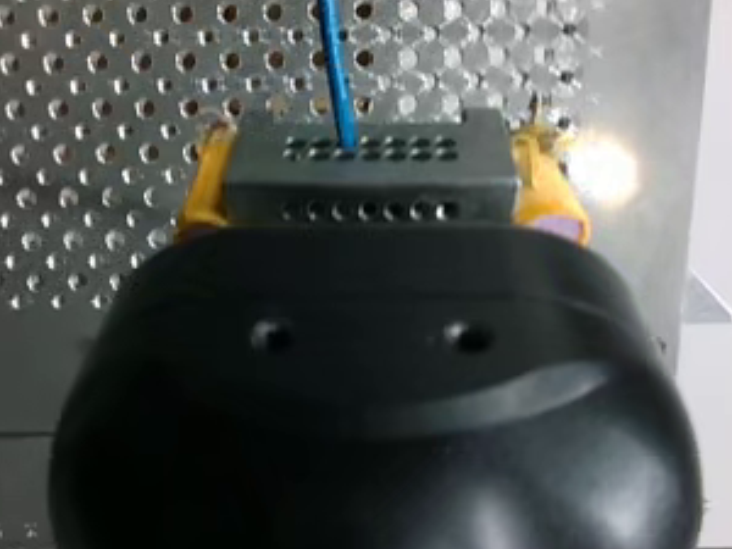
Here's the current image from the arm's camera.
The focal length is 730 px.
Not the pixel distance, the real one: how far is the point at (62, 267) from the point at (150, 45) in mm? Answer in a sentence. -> In the real scene, the point at (62, 267) and the point at (150, 45) are separated by 114 mm, point to point.
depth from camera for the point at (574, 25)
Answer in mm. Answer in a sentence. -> Measured from the camera, the point at (574, 25) is 330 mm away.
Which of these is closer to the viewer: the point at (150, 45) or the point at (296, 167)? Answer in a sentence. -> The point at (150, 45) and the point at (296, 167) differ in depth, and the closer of them is the point at (296, 167).
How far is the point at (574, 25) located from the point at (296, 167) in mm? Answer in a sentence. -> As the crow flies, the point at (574, 25) to the point at (296, 167) is 251 mm.
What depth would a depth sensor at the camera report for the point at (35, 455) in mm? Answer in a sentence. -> The point at (35, 455) lies at roughly 372 mm from the camera.
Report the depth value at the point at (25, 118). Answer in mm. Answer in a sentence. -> Looking through the camera, the point at (25, 118) is about 335 mm away.
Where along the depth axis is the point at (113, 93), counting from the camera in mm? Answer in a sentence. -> As far as I can tell, the point at (113, 93) is 333 mm from the camera.
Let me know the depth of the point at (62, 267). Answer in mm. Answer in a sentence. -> Looking through the camera, the point at (62, 267) is about 351 mm away.
